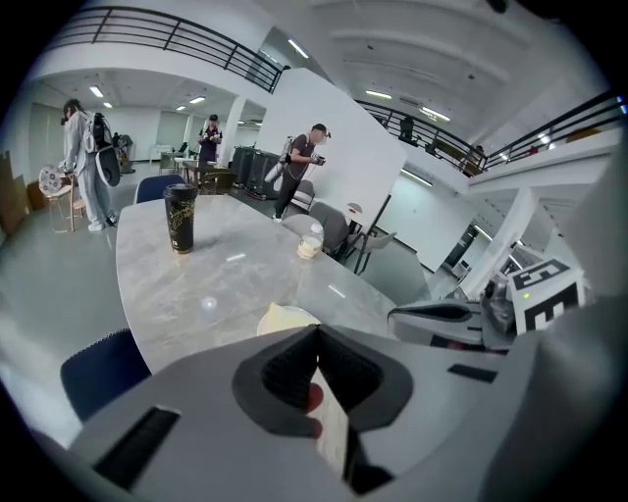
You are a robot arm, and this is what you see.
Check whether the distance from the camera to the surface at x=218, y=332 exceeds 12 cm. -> yes
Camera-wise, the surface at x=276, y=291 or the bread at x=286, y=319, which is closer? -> The bread at x=286, y=319 is closer.
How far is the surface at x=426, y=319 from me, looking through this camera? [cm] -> It's 12.0 cm away.
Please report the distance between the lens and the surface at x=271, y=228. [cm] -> About 63.8 cm.
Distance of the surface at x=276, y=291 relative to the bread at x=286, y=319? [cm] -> ~8.2 cm
